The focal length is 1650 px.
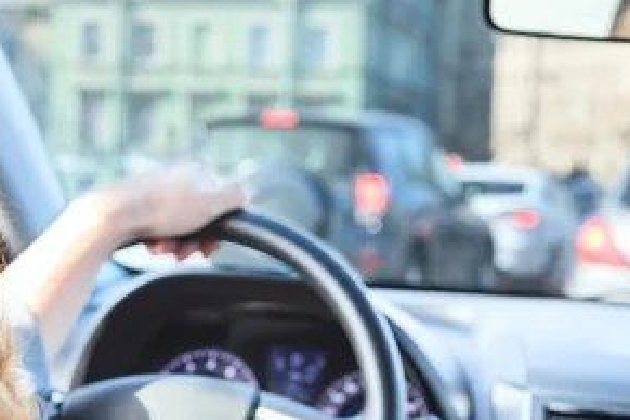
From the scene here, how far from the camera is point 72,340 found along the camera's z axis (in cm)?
317

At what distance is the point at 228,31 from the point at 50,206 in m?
28.7

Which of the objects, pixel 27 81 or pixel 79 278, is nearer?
pixel 79 278

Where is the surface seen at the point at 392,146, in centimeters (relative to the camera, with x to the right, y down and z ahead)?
(65, -53, 1393)

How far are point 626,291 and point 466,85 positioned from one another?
101 ft

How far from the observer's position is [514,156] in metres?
37.2

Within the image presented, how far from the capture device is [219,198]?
2672mm

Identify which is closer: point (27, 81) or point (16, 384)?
point (16, 384)

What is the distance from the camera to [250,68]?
33.4 metres

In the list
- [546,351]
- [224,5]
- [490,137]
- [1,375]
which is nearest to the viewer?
[1,375]

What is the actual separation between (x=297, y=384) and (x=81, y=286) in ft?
2.88

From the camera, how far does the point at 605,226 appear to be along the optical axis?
832cm

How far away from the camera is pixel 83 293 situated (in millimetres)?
2757

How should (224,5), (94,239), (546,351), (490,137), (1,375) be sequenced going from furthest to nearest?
(490,137) > (224,5) > (546,351) > (94,239) > (1,375)

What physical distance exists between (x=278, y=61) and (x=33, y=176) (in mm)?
30591

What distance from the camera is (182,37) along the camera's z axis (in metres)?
31.2

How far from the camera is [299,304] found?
3510mm

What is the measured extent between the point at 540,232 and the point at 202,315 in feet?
42.6

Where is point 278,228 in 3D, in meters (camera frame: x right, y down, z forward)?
(-0.06, 0.03, 2.71)

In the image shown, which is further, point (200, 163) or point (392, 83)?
point (392, 83)

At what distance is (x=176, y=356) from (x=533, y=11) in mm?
1036

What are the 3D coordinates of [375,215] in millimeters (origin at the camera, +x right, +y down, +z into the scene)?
(526, 48, 14492)

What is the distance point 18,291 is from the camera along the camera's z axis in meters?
2.69
